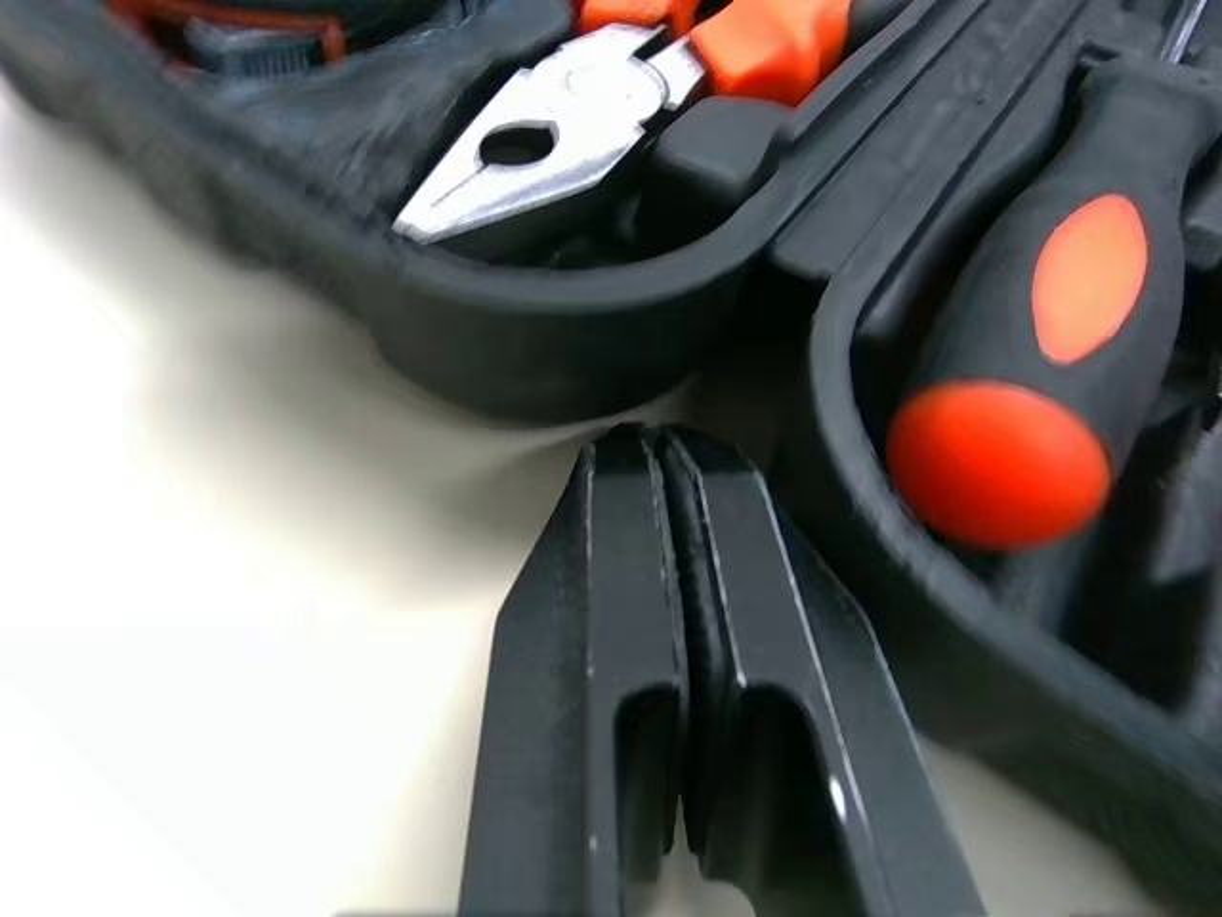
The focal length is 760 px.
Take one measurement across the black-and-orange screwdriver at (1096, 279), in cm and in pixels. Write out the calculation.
Physical span ≈ 2.1 cm
Endpoints: (993, 228), (1178, 319)
Span in the image = √((1178 − 993)² + (319 − 228)²) = 206 px
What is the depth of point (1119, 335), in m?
0.07
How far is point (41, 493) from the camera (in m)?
0.09
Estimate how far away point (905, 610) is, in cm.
6.5
